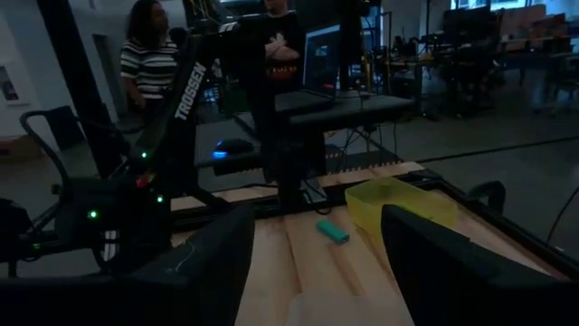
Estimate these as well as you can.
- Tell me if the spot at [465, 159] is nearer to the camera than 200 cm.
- no
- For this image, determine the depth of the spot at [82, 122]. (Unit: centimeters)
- About 54.3 cm.
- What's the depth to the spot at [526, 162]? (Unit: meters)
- It's about 2.727 m away.
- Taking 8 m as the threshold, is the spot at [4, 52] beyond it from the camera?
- no
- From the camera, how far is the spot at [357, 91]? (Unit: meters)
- Looks like 1.220 m.
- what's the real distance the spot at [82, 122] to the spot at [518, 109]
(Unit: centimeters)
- Just about 523.5 cm.
